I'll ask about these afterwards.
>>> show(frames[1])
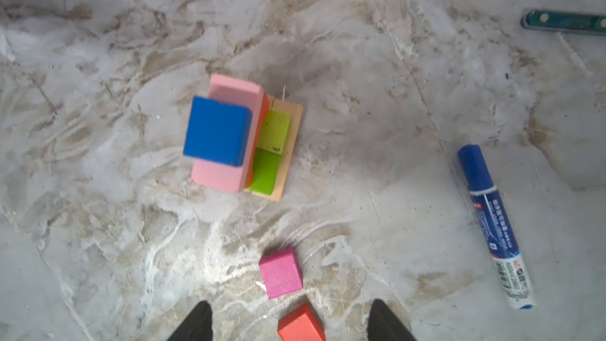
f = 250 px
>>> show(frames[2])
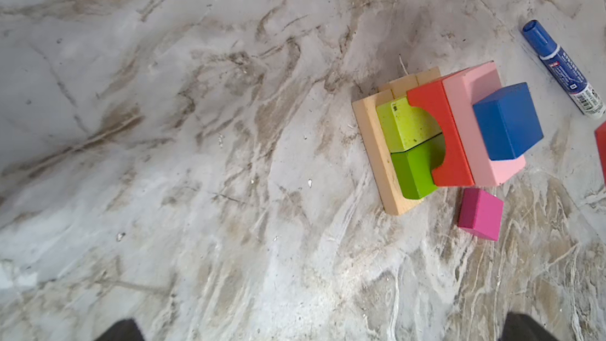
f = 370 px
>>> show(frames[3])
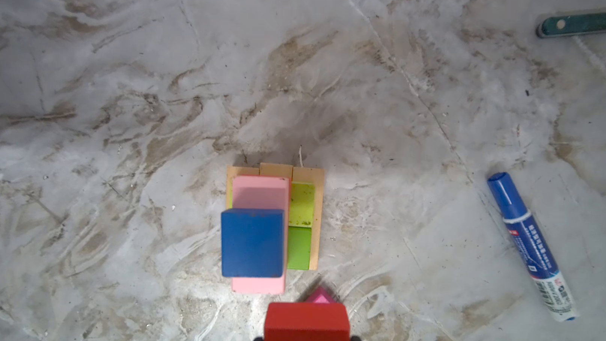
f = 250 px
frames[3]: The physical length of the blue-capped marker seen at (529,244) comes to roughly 12.8cm.
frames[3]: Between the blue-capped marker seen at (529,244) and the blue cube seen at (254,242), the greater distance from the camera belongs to the blue-capped marker.
